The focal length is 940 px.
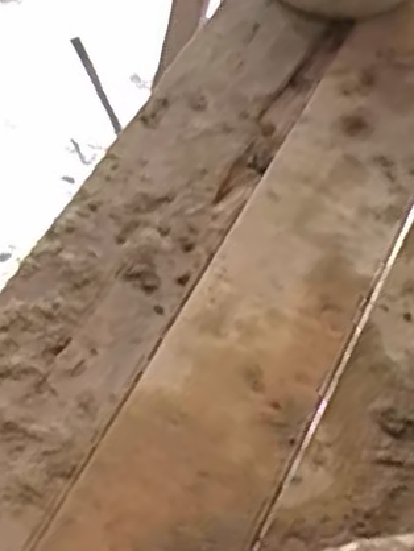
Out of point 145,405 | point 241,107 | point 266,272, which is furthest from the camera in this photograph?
point 241,107

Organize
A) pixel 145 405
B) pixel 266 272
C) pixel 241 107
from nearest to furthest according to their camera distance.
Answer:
pixel 145 405 → pixel 266 272 → pixel 241 107

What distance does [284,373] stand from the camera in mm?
641

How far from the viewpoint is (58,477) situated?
590mm

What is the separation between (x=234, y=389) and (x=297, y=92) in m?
0.30

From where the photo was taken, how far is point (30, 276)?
0.67 metres

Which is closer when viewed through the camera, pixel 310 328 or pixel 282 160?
pixel 310 328

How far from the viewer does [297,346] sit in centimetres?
65.5

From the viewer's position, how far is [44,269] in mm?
674

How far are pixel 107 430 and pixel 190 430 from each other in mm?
55

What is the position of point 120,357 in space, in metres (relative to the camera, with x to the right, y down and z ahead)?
(-0.059, 0.056, 0.636)

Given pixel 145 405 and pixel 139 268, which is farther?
pixel 139 268

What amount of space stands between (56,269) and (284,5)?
36.3 cm

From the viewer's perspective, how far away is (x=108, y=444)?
59.8cm

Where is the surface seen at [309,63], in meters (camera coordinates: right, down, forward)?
(0.090, -0.187, 0.830)

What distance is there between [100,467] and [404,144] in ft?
1.21

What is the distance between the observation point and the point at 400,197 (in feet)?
2.42

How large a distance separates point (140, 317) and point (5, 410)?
0.11 m

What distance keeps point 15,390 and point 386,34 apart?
18.23 inches

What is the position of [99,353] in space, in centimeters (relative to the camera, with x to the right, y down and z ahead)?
(-7.4, 5.4, 64.0)

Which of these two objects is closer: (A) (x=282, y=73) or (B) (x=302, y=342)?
(B) (x=302, y=342)

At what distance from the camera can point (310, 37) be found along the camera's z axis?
0.85 metres

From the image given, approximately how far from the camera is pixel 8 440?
59.8 cm
